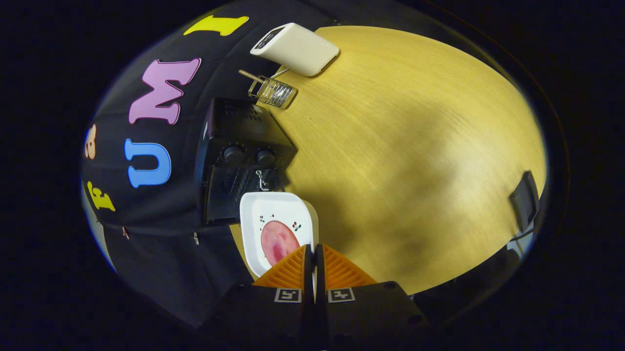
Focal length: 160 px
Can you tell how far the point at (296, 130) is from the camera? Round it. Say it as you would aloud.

Twenty-six centimetres.

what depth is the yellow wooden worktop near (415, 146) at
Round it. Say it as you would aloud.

Fourteen centimetres.

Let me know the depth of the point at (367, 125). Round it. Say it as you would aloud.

Seventeen centimetres.

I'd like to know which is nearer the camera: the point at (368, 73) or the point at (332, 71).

The point at (368, 73).

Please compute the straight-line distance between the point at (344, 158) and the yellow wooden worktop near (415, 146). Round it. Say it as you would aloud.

Nine centimetres.

